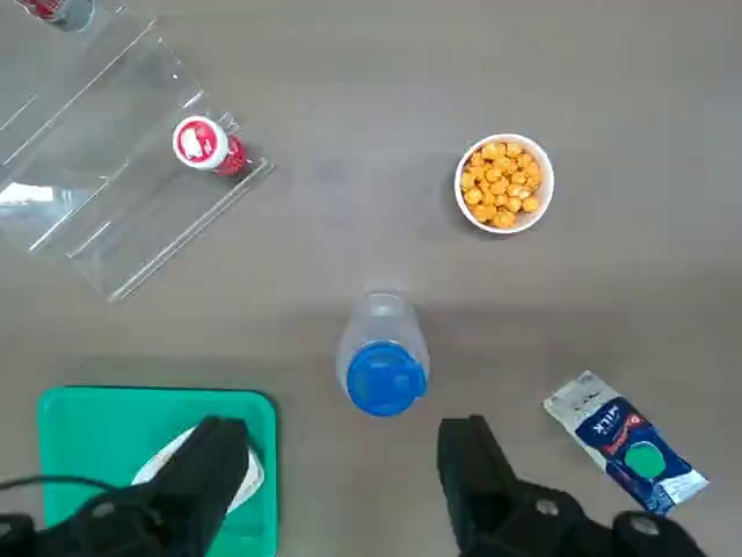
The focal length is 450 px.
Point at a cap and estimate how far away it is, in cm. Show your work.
Position in the image: (385, 377)
Edges: (357, 353), (409, 406)
Apparent size = sqrt((409 - 357)**2 + (406 - 353)**2) = 74 px
Real size ~ 6.3 cm
Depth = focal length * real size / apparent size = 450 * 6.3 / 74 = 38.3 cm
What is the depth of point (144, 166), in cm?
59.9
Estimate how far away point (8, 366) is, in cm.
64.0
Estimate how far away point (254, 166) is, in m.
0.596
